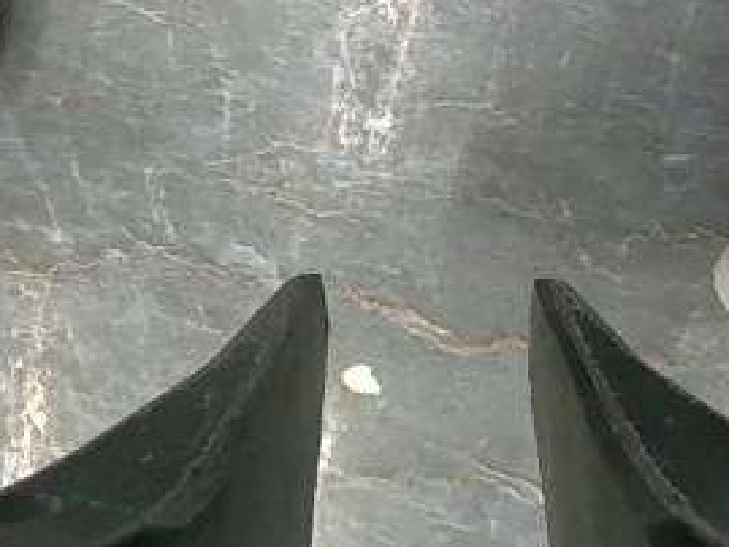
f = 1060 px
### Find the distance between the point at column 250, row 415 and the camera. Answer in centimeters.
9.8 cm

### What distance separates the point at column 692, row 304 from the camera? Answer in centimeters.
16.3 cm

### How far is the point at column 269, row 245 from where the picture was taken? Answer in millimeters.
190 mm

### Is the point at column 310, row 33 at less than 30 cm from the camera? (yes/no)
yes

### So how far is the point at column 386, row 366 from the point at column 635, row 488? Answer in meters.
0.113 m

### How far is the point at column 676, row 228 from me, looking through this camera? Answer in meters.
0.159 m

